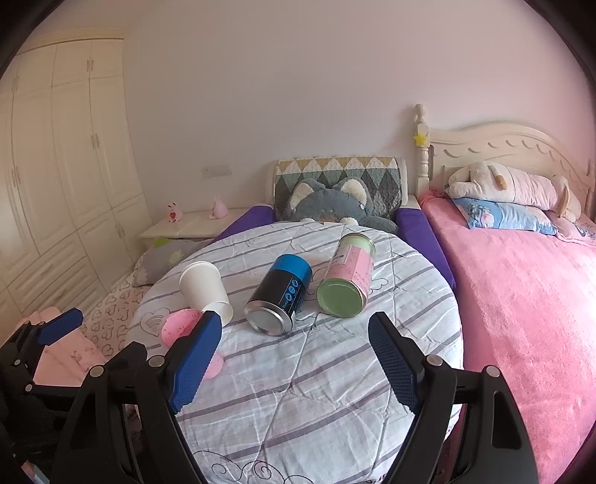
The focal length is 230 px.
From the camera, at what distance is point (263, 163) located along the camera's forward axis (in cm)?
137.6

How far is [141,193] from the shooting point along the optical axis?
5.893 ft

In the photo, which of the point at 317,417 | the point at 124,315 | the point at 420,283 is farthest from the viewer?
the point at 124,315

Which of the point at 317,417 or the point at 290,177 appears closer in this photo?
the point at 317,417

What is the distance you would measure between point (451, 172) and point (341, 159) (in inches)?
25.38

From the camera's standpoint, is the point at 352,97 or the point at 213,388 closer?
the point at 213,388

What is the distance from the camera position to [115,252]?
157.7 cm

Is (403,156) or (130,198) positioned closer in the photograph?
(403,156)

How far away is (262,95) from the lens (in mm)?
1139

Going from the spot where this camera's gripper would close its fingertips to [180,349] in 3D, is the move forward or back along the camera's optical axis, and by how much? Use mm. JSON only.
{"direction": "back", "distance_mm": 49}

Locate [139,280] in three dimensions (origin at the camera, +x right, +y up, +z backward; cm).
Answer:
(-98.2, -16.1, -121.9)

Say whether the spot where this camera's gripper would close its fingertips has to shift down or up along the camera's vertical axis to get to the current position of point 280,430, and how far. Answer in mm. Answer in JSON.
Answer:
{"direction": "down", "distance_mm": 133}

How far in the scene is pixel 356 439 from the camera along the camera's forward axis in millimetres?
156

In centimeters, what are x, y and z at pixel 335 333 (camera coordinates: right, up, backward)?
(5.4, -10.0, -28.1)

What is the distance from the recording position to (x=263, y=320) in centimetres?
27.8

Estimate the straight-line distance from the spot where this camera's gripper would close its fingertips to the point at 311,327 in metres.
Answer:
0.181

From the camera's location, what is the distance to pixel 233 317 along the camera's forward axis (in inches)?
13.04

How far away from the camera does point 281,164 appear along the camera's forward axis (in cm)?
124.4

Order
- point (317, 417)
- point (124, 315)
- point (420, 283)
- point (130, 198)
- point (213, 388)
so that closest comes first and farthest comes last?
point (317, 417) → point (213, 388) → point (420, 283) → point (124, 315) → point (130, 198)

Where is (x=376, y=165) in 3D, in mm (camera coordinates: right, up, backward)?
(424, 458, -1064)

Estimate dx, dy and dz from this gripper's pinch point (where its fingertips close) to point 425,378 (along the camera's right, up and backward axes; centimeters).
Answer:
(4.7, -0.8, 6.5)

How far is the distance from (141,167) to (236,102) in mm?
1150

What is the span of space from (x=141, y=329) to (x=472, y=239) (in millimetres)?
1026

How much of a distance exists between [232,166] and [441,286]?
1456 mm

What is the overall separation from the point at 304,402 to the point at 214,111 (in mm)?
1639

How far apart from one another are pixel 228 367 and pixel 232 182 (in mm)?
1453

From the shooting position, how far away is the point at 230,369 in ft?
0.812
